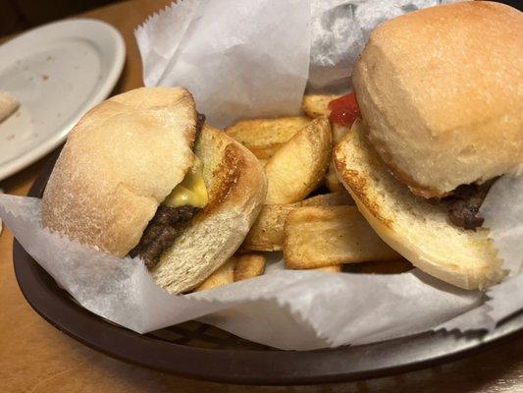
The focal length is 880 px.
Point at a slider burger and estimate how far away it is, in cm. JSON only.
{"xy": [154, 186], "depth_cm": 34.8}
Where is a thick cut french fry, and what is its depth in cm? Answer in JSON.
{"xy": [331, 238], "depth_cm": 35.7}
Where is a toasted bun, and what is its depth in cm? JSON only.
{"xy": [414, 219], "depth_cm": 33.6}
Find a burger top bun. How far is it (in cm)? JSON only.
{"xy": [121, 166], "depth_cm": 35.2}
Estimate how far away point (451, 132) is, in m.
0.31
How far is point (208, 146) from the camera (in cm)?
38.6
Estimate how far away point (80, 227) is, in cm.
35.5
